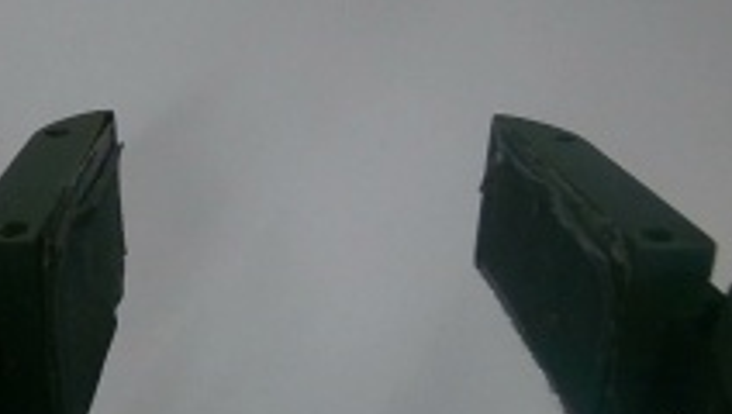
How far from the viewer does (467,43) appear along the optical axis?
23.2 centimetres

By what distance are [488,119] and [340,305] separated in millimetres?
74

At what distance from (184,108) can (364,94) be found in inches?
2.02

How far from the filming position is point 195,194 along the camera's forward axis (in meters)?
0.18

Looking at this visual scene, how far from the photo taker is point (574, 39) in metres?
0.25

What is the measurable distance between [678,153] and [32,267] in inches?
8.51

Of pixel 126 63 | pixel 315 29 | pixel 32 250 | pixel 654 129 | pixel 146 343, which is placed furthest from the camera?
pixel 654 129

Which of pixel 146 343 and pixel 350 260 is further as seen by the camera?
pixel 350 260

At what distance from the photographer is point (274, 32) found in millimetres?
210

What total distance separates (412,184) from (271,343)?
0.196ft

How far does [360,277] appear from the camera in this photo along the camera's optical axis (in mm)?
194

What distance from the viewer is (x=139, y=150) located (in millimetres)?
184

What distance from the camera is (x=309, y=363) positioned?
0.595 ft

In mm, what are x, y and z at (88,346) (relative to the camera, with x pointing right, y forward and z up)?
(-33, 87, -17)

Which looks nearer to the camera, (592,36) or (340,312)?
(340,312)

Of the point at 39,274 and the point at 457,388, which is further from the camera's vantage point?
the point at 457,388

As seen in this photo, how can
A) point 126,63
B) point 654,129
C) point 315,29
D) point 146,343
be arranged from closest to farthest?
point 146,343 → point 126,63 → point 315,29 → point 654,129

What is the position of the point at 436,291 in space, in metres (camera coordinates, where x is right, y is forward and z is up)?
(0.017, 0.200, -0.022)

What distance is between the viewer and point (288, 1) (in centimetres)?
21.5

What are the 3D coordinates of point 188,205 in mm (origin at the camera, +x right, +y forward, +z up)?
(-45, 184, 0)

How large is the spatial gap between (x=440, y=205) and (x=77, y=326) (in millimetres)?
138

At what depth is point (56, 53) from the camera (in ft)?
0.60

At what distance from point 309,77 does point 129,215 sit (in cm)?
6.4
